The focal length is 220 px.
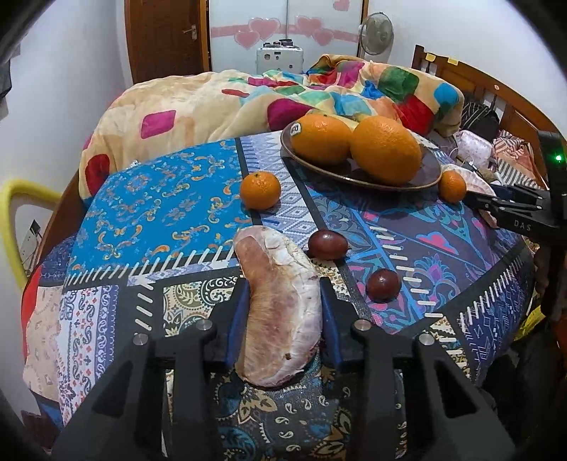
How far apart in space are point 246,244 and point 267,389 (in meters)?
0.08

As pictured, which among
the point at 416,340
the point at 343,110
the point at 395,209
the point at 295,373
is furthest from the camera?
the point at 343,110

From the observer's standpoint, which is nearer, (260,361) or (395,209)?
(260,361)

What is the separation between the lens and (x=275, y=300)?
106mm

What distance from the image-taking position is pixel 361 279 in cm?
13.4

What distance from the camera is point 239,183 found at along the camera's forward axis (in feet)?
0.68

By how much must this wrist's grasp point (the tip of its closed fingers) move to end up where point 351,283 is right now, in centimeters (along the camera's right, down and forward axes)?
(4.3, 0.0, 0.1)

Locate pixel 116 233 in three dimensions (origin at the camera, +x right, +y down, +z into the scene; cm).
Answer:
(-15.8, 0.5, 16.0)

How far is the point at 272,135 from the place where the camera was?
0.904 feet

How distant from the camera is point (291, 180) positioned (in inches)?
8.08

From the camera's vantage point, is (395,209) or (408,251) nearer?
(408,251)

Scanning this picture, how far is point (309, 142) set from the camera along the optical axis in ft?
0.60

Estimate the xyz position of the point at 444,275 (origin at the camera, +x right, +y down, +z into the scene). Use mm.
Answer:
(121, 35, 130)

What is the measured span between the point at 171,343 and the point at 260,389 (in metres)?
0.05

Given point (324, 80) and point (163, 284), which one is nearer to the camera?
point (163, 284)

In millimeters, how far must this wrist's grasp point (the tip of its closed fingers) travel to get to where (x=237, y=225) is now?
64

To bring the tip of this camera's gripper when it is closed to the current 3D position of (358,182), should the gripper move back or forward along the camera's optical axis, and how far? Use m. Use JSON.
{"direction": "forward", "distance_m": 0.037}

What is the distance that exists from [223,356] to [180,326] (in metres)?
0.06

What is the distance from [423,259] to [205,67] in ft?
6.82

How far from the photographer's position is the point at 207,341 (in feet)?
0.23

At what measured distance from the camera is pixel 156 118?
41.4cm

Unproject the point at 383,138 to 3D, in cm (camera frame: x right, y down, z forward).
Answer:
(7.7, -7.0, 14.7)

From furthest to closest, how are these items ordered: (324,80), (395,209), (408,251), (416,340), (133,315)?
1. (324,80)
2. (395,209)
3. (408,251)
4. (133,315)
5. (416,340)

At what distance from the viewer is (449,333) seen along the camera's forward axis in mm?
98

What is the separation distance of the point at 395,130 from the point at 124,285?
0.24 m

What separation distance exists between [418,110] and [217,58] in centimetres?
176.3

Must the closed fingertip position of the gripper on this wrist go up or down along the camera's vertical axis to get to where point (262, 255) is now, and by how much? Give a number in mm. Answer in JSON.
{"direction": "up", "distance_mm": 20}
